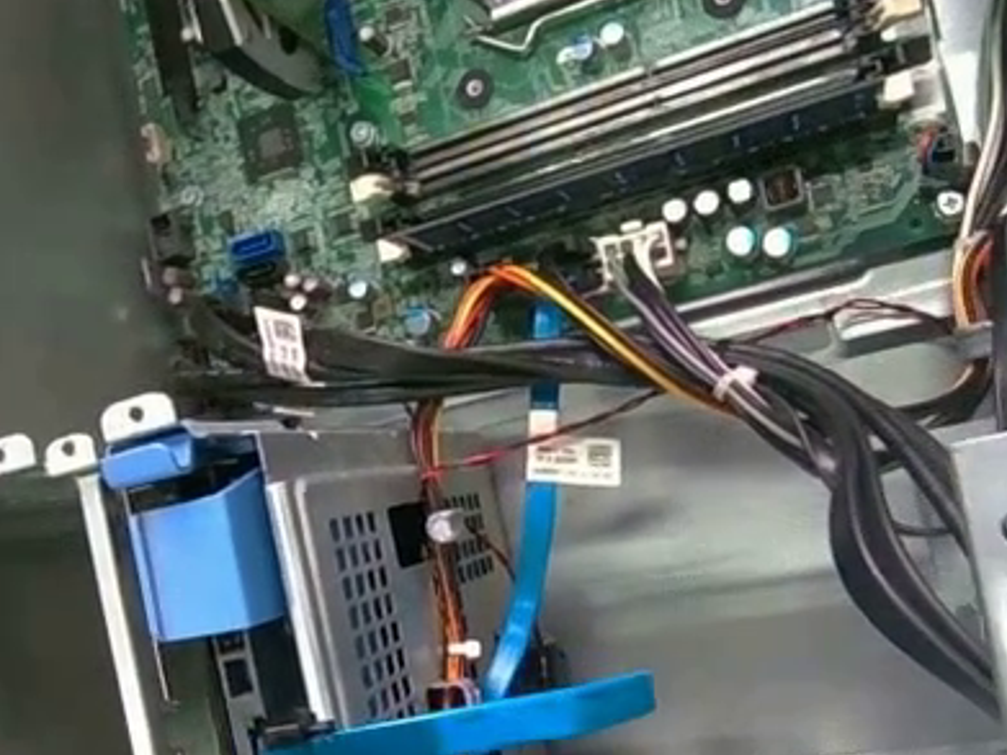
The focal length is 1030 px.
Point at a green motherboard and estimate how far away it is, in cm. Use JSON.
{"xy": [467, 60], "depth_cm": 31.4}
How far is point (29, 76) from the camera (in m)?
0.31
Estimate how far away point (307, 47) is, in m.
0.31
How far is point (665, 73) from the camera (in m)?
0.29
